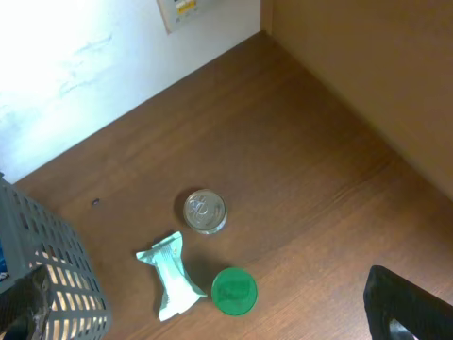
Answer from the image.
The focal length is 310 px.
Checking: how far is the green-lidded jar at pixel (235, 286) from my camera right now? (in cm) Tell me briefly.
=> The z-distance from the camera to the green-lidded jar at pixel (235, 286) is 43.6 centimetres.
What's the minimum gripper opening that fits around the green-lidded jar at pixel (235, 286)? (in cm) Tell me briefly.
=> Width-wise, the green-lidded jar at pixel (235, 286) comes in at 6.4 centimetres.
